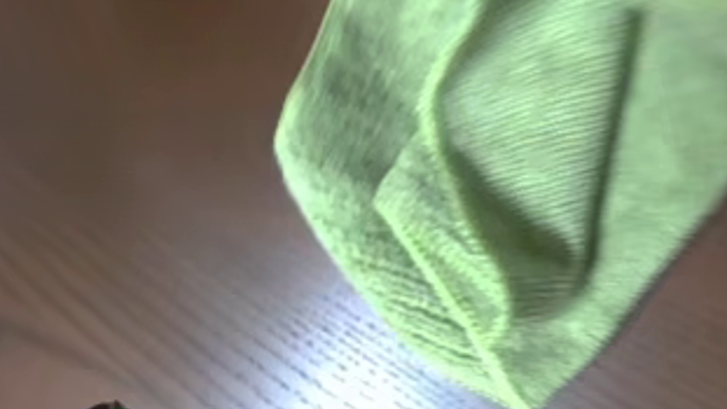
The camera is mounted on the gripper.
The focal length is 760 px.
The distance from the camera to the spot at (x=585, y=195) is 208 mm.
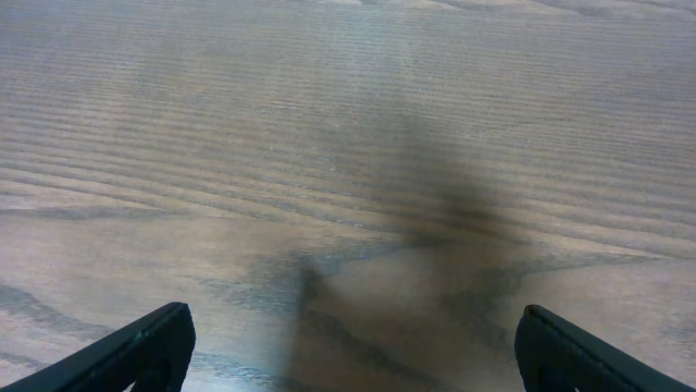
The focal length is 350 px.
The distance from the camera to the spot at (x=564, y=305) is 169 mm.
